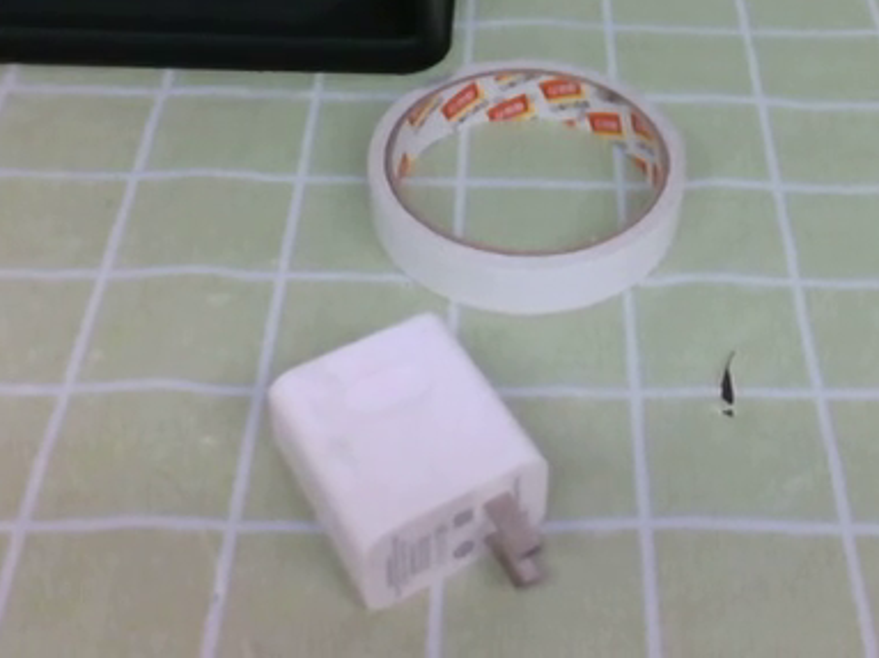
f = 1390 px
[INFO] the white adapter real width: 5.1 cm
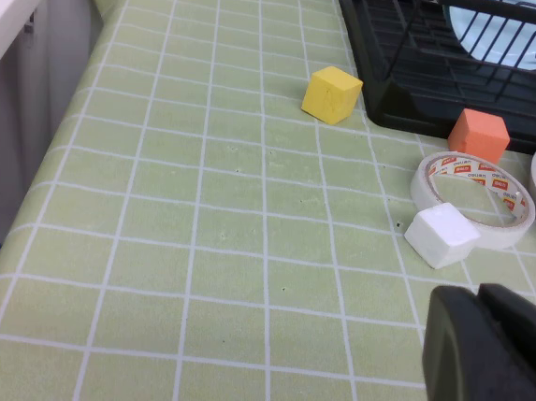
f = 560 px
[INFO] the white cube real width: 4.7 cm
